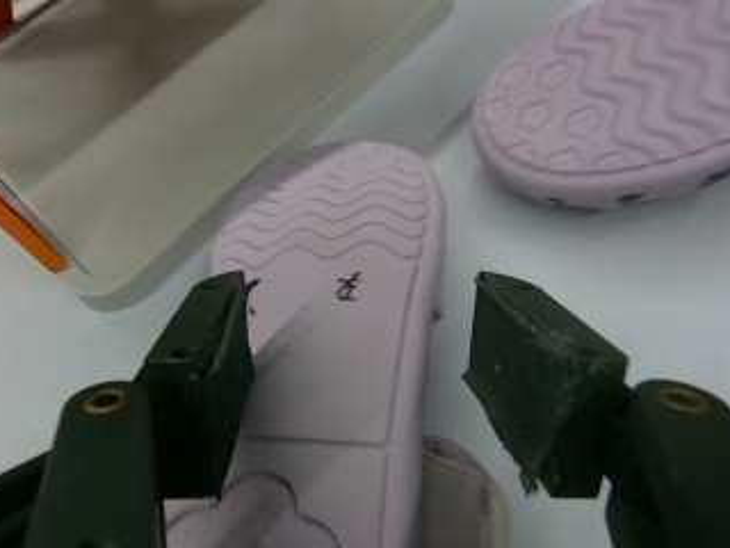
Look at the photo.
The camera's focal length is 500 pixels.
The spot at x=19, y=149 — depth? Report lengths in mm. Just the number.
249
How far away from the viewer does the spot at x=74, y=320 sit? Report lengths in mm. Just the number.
196
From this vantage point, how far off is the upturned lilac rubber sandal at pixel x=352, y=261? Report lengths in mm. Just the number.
138
